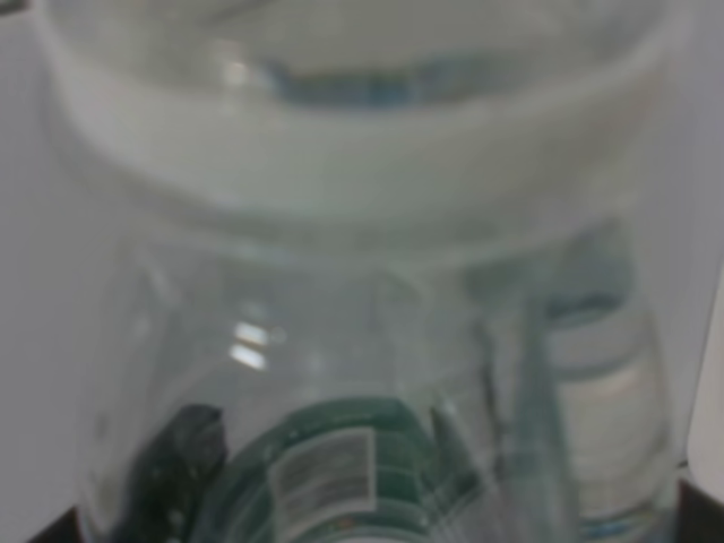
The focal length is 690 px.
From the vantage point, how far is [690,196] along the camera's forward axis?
334 millimetres

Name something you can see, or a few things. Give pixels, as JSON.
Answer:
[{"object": "drink bottle", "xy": [362, 341]}]
